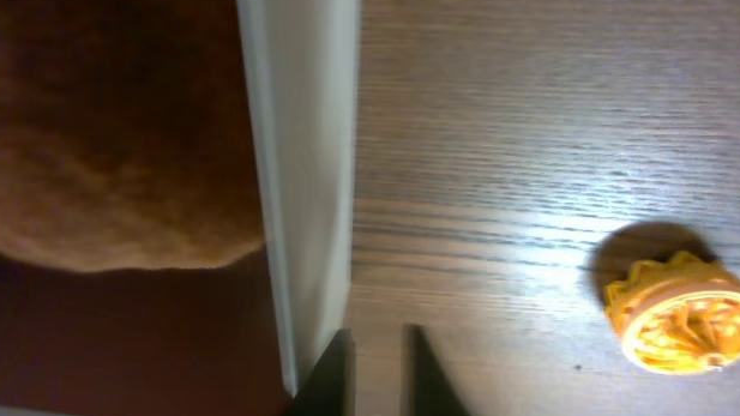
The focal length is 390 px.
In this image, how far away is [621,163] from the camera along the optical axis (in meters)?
0.146

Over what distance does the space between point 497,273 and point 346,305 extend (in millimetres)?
77

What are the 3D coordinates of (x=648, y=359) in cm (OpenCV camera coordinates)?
(11.9, 6.5, 16.6)

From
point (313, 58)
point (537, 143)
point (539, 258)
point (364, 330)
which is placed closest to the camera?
point (313, 58)

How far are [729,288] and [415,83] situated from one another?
14.3cm

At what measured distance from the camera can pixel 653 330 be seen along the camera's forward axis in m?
0.158

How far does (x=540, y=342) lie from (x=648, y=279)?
64mm

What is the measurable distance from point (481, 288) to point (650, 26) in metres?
0.121

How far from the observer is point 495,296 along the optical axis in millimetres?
189

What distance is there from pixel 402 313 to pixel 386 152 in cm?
9.1

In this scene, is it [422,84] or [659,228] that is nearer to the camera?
[422,84]

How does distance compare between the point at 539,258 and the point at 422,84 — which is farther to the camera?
the point at 539,258

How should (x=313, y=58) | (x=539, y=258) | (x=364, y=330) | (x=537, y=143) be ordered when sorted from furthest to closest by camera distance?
(x=364, y=330), (x=539, y=258), (x=537, y=143), (x=313, y=58)

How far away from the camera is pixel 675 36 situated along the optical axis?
4.80 inches

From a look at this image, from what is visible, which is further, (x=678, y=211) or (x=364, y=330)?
(x=364, y=330)

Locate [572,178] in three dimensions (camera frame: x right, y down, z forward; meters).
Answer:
(0.079, -0.012, 0.151)

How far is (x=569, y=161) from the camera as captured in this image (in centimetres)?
14.8

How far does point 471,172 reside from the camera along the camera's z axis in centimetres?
15.4

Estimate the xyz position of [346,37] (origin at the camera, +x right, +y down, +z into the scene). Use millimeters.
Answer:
(-8, -56, 128)

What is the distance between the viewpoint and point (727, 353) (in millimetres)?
155

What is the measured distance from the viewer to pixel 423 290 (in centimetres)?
19.1

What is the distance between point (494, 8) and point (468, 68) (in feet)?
0.064

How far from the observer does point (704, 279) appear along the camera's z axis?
152 mm
